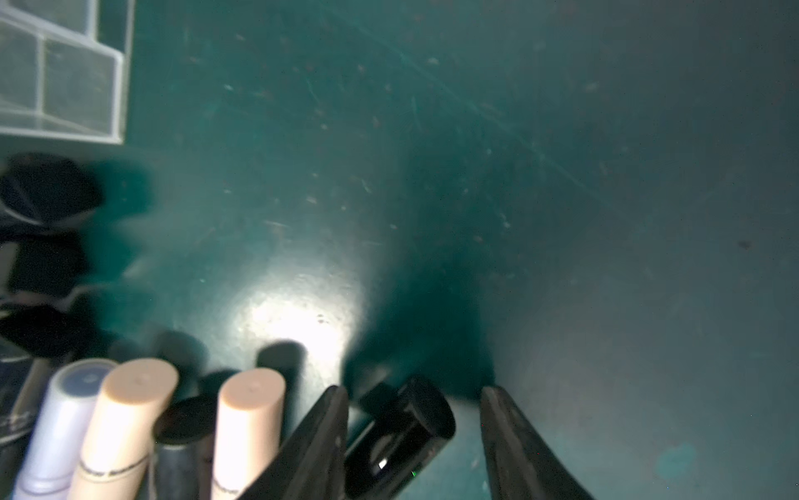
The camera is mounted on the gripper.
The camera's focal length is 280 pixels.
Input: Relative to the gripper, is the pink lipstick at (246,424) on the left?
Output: Yes.
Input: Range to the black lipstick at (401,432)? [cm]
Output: About 8 cm from the camera.
